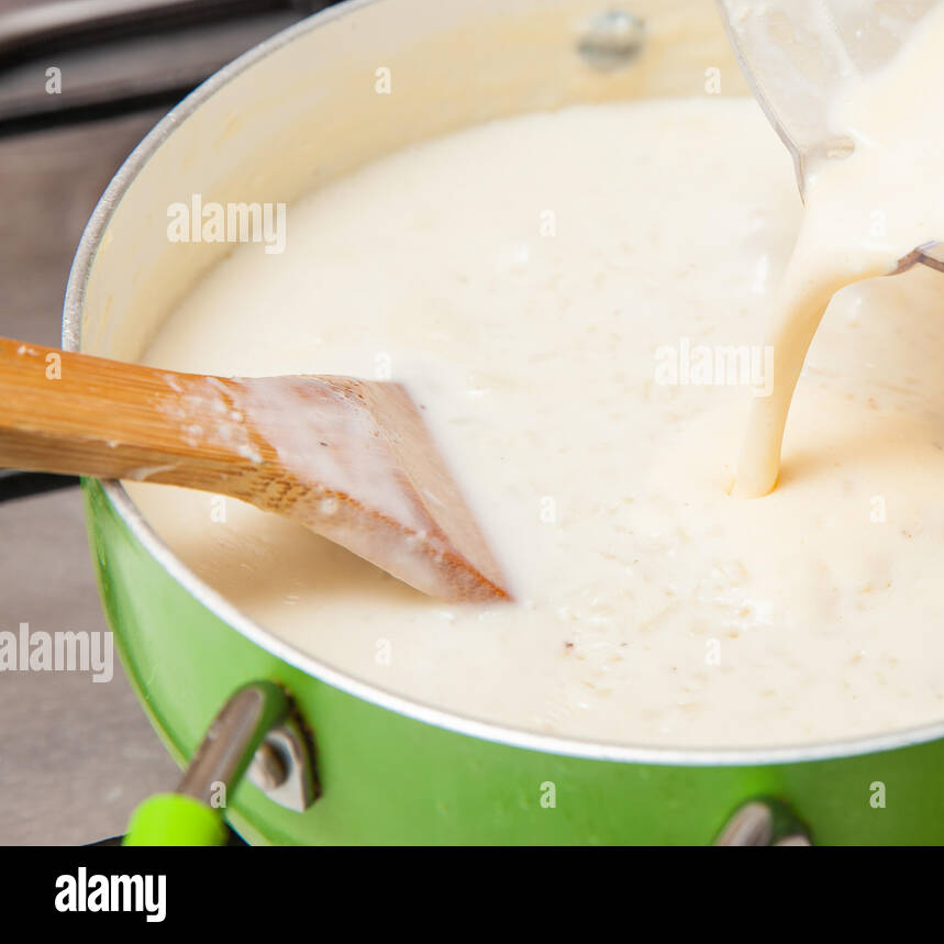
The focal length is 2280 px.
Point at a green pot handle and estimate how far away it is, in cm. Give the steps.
Pixel: (176, 823)
Edges: (129, 821), (228, 825)
Apparent size = sqrt((228 - 129)^2 + (825 - 821)^2) = 99 px
Real size ≈ 1.6 cm
Distance = focal length * real size / apparent size = 2280 * 1.6 / 99 = 36.8 cm
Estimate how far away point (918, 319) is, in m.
0.58
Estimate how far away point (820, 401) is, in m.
0.55
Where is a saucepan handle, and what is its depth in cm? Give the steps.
Pixel: (222, 766)
Edges: (124, 844), (295, 719)
Apparent size = sqrt((295 - 124)^2 + (844 - 719)^2) = 212 px
Real size ≈ 3.6 cm
Distance = focal length * real size / apparent size = 2280 * 3.6 / 212 = 38.7 cm
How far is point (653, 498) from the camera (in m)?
0.51
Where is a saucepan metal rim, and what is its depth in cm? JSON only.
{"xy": [586, 744], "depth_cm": 37.9}
